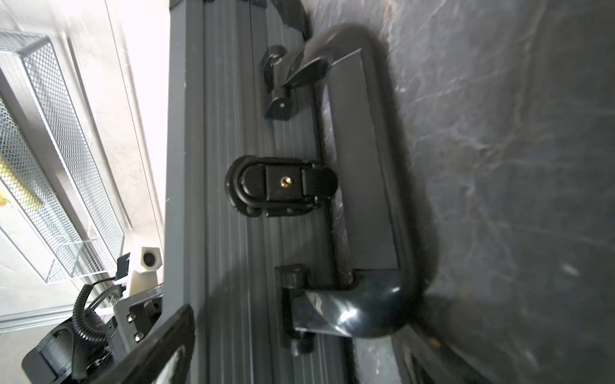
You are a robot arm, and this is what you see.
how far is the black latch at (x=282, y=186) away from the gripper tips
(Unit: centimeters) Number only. 5.7
